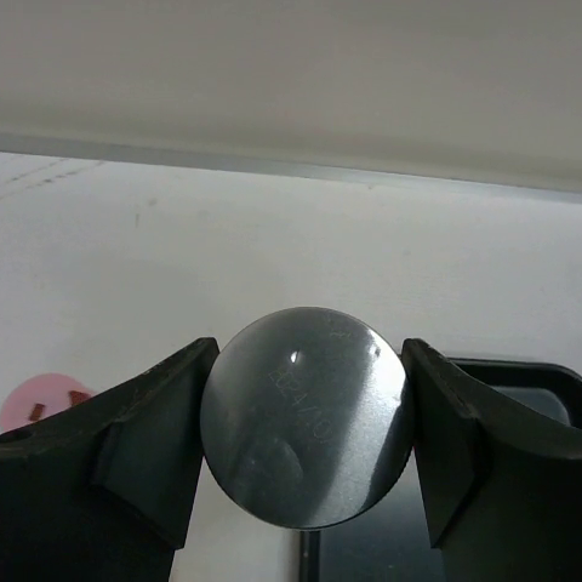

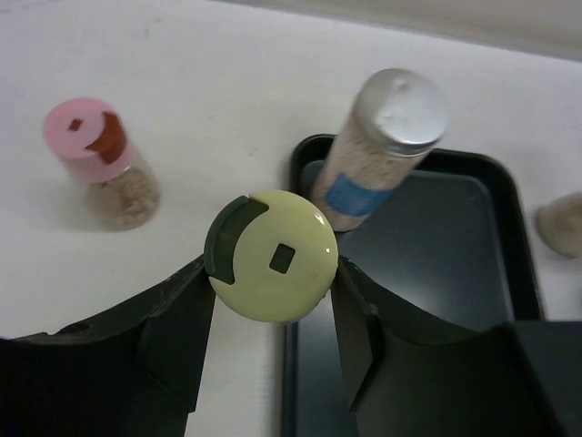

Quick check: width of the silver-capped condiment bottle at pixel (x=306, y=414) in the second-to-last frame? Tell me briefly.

Best guess: 0.056 meters.

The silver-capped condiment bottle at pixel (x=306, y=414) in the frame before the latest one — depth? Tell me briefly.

0.121 meters, roughly.

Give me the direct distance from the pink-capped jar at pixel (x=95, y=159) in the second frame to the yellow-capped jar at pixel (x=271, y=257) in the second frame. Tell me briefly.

Roughly 0.159 meters.

